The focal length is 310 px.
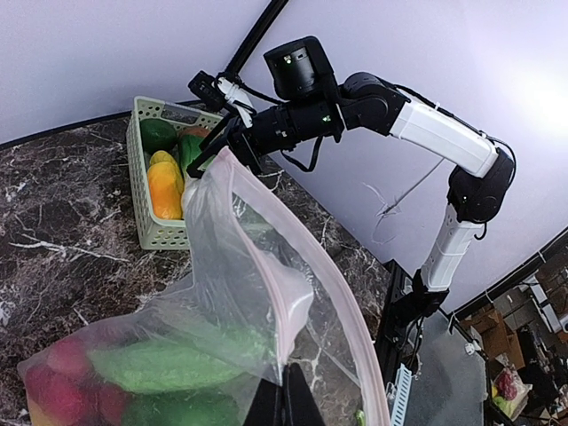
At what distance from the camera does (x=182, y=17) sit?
0.51m

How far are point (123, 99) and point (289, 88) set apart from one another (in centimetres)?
42.8

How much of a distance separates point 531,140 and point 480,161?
0.41 meters

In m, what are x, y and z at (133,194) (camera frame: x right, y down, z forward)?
(-0.219, -0.030, 0.432)

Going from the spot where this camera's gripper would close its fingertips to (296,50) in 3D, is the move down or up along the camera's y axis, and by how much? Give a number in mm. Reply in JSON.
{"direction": "up", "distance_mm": 237}

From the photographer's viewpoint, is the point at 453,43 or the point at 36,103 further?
the point at 453,43

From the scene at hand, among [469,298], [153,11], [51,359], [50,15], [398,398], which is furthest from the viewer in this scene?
[469,298]

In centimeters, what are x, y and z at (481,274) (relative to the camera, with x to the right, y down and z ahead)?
(59.8, 17.6, 73.8)

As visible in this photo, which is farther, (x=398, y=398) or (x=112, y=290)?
(x=398, y=398)

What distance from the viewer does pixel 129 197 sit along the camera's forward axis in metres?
0.45

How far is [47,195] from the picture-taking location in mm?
355

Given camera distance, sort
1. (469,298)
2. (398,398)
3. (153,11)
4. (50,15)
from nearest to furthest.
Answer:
1. (50,15)
2. (153,11)
3. (398,398)
4. (469,298)

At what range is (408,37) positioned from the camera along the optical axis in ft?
2.00

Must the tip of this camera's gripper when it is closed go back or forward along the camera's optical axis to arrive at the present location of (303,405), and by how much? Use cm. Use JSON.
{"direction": "back", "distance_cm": 2.6}

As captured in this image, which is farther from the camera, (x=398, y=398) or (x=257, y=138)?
(x=398, y=398)

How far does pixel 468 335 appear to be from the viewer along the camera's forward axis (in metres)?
0.83

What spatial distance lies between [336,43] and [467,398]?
1019 mm

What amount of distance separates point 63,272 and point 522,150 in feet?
3.12

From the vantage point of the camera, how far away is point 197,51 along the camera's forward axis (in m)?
0.65

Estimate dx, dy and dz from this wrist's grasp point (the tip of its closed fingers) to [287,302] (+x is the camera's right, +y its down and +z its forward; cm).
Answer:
(0.1, -2.5, 0.6)

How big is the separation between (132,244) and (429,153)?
0.69 metres

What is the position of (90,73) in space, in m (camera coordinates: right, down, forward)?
(-0.332, -0.253, 0.436)

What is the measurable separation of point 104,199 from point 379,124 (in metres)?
0.41

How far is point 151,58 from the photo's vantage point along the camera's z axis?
1.766 feet

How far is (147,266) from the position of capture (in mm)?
396

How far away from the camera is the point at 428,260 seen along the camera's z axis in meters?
0.56

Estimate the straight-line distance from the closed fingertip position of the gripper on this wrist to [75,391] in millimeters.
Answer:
234
